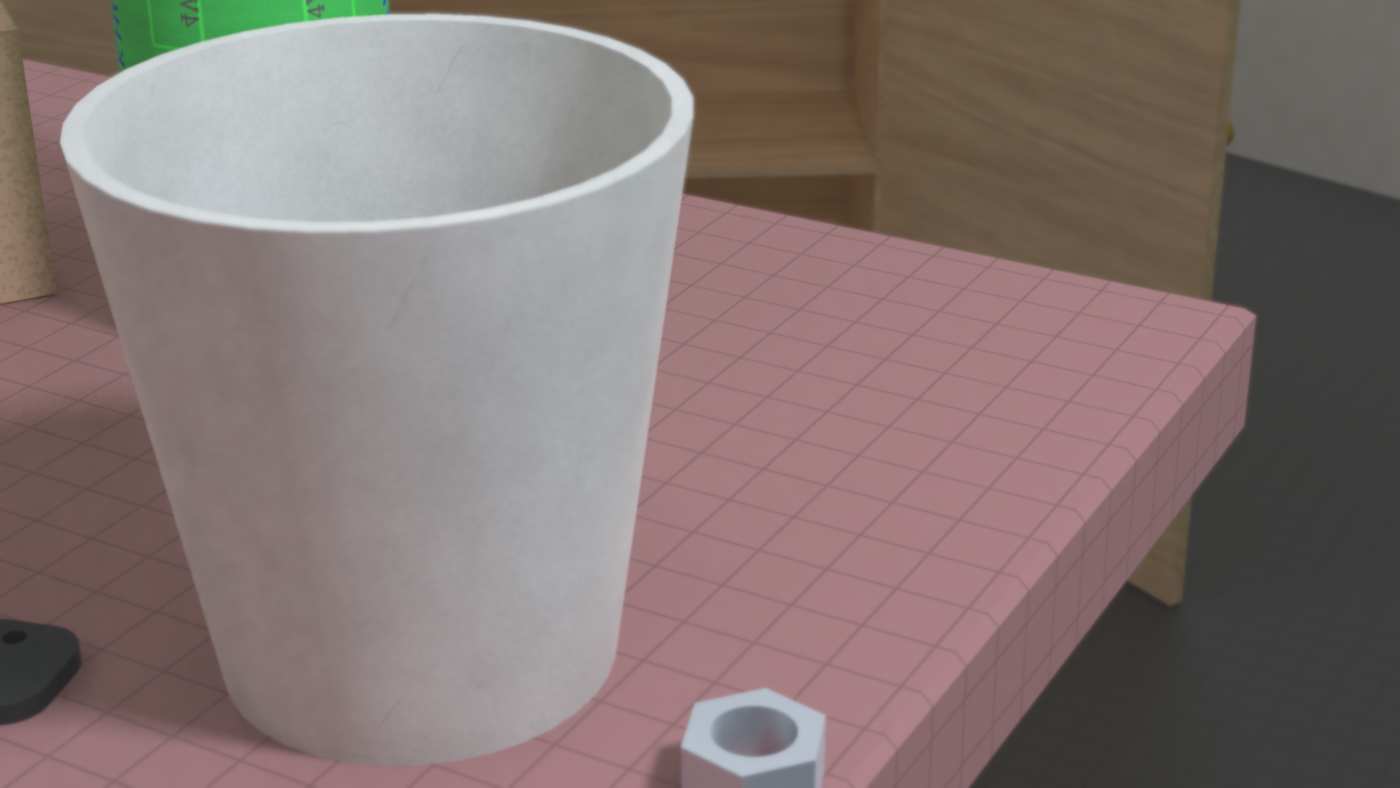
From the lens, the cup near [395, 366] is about 30.6 centimetres away.
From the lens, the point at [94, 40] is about 203.8 centimetres away.
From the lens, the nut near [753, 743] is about 34.5 centimetres away.
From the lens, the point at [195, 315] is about 30.7 centimetres away.
